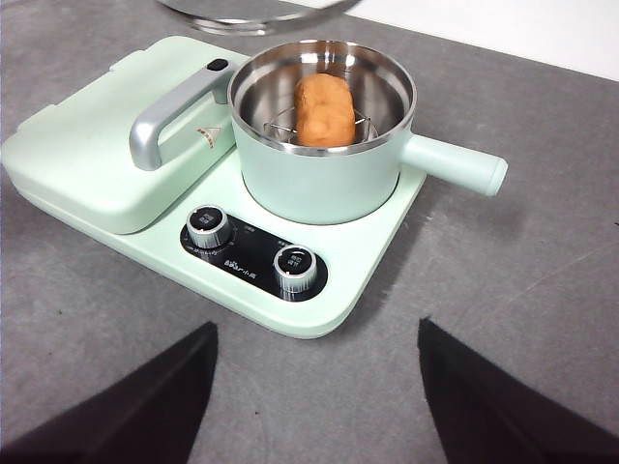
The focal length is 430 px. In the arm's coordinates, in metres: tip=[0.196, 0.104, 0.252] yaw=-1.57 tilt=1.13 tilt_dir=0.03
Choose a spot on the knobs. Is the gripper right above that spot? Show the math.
Knobs: pixel (294, 270)
Spot straight below the gripper: below the picture
Gap right in the picture ~ -0.026 m
Gap up in the picture ~ 0.143 m
Picture right, in the arm's axes = (cos(yaw), sin(yaw)) = (cos(-1.57), sin(-1.57)) = (0.001, -1.000)
Picture up, in the arm's axes = (-sin(yaw), cos(yaw)) = (1.000, 0.001)
Move = gap right * picture right + gap up * picture up = -0.026 * (0.001, -1.000) + 0.143 * (1.000, 0.001) = (0.143, 0.026) m
Goal = tip + move = (0.196, 0.104) + (0.143, 0.026) = (0.339, 0.130) m
Length of the move = sqrt(0.143**2 + 0.026**2) = 0.145 m
Lined up (within 0.02 m)? 0.145 >= 0.02, so no
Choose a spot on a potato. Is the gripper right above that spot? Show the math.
Potato: pixel (325, 108)
Spot straight below the gripper: below the picture
Gap right in the picture ~ 0.000 m
Gap up in the picture ~ 0.253 m
Picture right, in the arm's axes = (cos(yaw), sin(yaw)) = (cos(-1.57), sin(-1.57)) = (0.001, -1.000)
Picture up, in the arm's axes = (-sin(yaw), cos(yaw)) = (1.000, 0.001)
Move = gap right * picture right + gap up * picture up = 0.000 * (0.001, -1.000) + 0.253 * (1.000, 0.001) = (0.253, 0.000) m
Goal = tip + move = (0.196, 0.104) + (0.253, 0.000) = (0.449, 0.104) m
Length of the move = sqrt(0.253**2 + 0.000**2) = 0.253 m
Lined up (within 0.02 m)? 0.253 >= 0.02, so no
